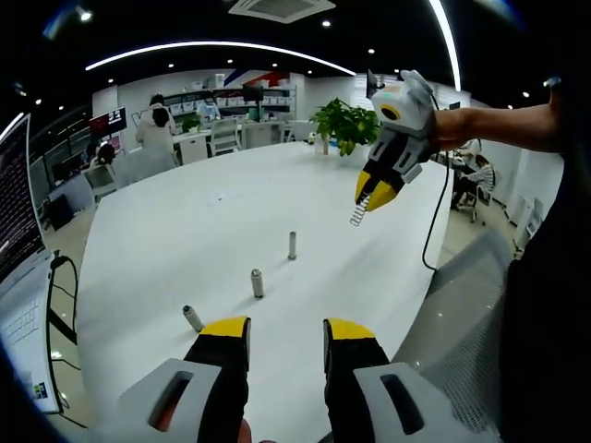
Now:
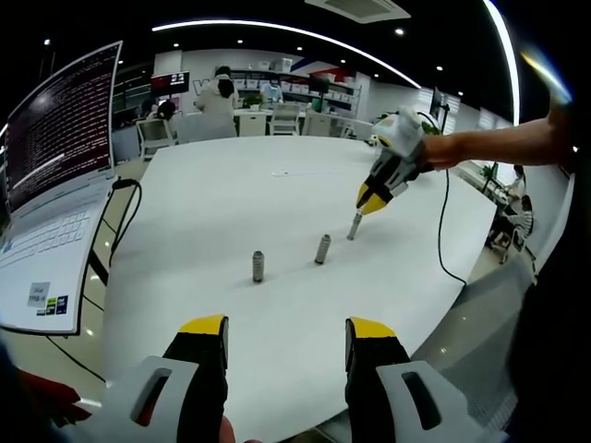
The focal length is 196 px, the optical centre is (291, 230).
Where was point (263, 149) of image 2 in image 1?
[199, 175]
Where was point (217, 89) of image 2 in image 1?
[152, 120]
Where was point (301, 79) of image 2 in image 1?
[236, 92]
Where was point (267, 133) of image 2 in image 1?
[209, 154]
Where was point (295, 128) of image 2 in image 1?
[236, 143]
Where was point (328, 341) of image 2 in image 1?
[287, 377]
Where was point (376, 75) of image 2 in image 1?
[309, 71]
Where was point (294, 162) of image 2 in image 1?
[230, 183]
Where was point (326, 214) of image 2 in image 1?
[265, 233]
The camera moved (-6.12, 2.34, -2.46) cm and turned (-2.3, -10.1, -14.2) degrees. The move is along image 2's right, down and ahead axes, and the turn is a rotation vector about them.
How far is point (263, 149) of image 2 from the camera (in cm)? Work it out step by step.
Same point in image 1: (199, 175)
Lens distortion: too large to triangulate
Depth by eye ≈ 84.7 cm
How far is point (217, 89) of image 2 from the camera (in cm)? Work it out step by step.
Same point in image 1: (152, 120)
Lens distortion: too large to triangulate
Depth by eye ≈ 176.7 cm
